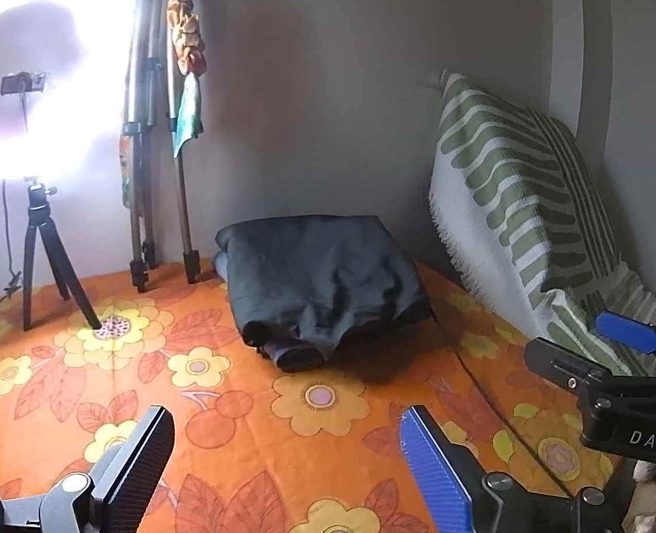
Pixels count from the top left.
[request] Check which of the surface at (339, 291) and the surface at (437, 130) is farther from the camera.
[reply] surface at (437, 130)
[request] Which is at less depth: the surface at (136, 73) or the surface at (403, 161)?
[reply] surface at (136, 73)
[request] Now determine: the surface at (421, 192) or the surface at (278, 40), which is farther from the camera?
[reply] surface at (421, 192)
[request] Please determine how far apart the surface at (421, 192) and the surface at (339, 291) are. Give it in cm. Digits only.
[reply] 43.8
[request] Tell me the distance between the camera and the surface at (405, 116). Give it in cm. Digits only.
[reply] 65.2
